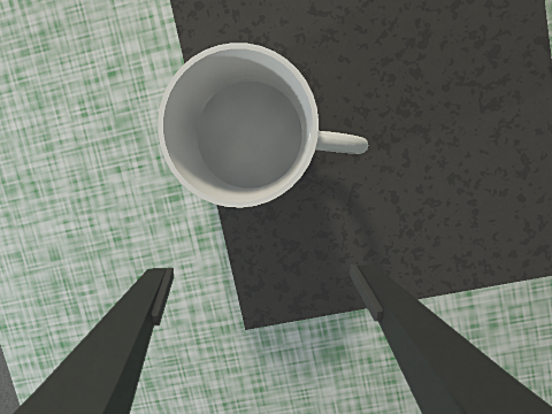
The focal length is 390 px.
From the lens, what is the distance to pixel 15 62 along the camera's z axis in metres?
0.302

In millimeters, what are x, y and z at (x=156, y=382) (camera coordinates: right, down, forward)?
(-107, 157, 339)

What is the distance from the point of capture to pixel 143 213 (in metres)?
0.318

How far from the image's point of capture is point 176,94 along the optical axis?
0.223 m

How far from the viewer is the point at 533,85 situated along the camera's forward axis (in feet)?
1.000

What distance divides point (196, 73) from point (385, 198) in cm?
17.8

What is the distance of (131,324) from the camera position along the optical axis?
0.096m

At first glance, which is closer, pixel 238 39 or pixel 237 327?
pixel 238 39

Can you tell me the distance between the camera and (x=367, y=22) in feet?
0.979

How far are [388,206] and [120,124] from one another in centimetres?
22.8

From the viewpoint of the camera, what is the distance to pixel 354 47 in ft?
0.986

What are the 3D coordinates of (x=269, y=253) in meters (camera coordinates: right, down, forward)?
(-0.006, 0.039, 0.322)

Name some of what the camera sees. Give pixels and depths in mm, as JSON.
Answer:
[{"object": "mug", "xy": [242, 125], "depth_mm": 304}]

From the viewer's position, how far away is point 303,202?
0.317 metres

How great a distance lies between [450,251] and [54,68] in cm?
35.3

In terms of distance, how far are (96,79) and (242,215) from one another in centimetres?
16.1
